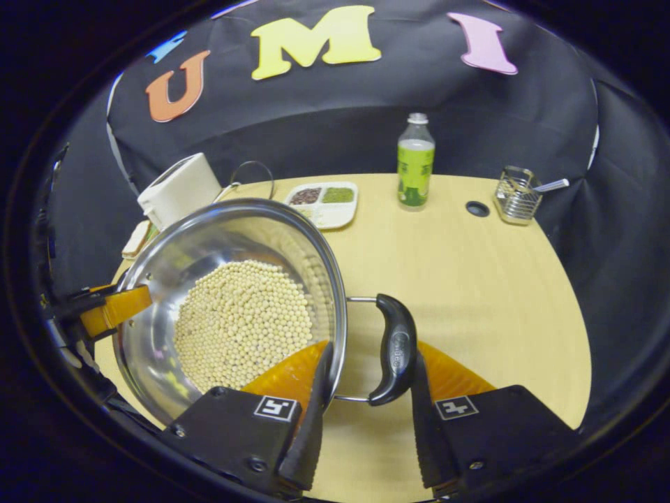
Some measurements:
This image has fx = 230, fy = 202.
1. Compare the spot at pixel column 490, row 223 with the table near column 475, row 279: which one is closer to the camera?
The table near column 475, row 279
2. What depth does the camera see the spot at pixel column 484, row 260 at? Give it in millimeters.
Approximately 312 mm
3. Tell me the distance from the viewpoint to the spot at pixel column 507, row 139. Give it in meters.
Approximately 0.438 m
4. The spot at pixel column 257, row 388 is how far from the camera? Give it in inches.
Approximately 3.2 in
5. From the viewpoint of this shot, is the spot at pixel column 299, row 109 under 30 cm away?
No
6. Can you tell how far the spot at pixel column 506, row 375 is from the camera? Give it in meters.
Approximately 0.181 m
